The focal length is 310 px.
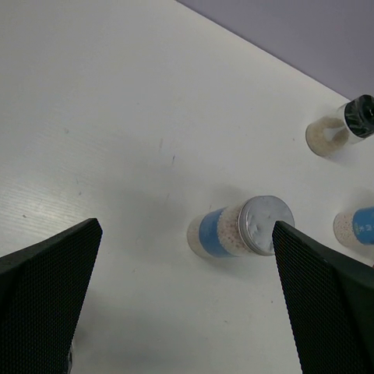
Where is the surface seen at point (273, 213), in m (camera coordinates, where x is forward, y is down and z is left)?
(0.286, 0.025, -0.082)

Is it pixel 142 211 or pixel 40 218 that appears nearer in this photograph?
pixel 40 218

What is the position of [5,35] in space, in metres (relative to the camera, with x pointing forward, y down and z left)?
(0.382, -0.188, 0.224)

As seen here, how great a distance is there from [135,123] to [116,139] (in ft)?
0.114

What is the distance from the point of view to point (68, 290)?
11.5cm

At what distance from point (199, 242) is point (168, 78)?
0.795ft

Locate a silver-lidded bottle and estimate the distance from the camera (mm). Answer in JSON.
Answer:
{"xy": [237, 227], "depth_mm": 288}

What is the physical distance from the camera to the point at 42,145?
36.8 centimetres

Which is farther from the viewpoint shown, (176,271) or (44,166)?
(176,271)

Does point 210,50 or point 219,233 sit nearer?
point 219,233

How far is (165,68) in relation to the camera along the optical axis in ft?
1.479

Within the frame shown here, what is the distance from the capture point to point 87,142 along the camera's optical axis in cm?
38.7

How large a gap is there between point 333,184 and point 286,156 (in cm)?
10.4

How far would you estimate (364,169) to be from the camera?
55.5 cm

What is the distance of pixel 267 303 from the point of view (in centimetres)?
42.5

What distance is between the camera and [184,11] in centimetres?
48.7

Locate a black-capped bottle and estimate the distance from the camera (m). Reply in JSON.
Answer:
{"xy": [342, 129], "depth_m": 0.454}

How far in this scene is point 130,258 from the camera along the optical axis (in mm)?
374

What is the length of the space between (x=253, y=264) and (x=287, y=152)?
19.3 centimetres
